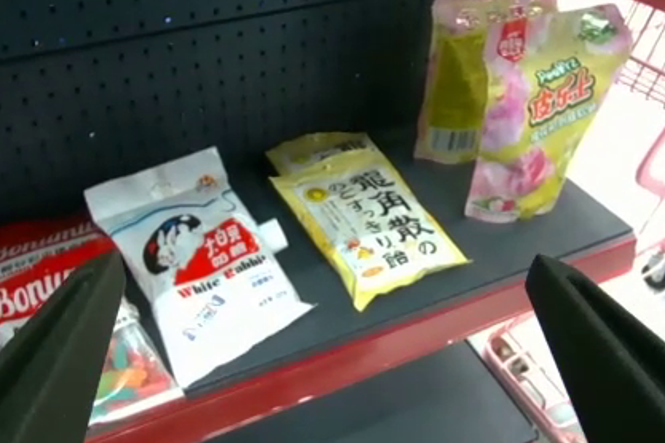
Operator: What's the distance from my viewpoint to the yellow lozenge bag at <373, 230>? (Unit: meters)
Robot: 0.522 meters
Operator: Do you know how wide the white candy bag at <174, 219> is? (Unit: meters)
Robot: 0.123 meters
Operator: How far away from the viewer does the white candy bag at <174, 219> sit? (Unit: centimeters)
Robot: 49.5 centimeters
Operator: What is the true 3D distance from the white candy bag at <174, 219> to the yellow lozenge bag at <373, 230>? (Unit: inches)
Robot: 7.6 inches
